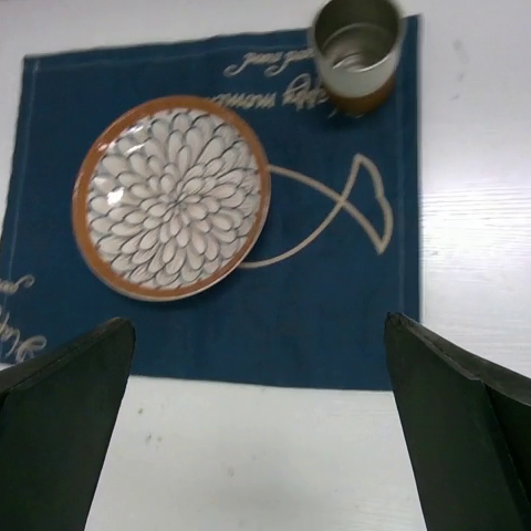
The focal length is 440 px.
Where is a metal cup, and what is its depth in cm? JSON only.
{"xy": [357, 50], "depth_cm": 41.6}
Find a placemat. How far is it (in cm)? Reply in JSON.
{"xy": [337, 299], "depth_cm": 40.8}
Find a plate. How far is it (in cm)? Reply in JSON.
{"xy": [172, 197], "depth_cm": 45.3}
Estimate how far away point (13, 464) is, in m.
0.081
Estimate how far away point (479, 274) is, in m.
0.389
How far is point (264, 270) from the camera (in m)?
0.427
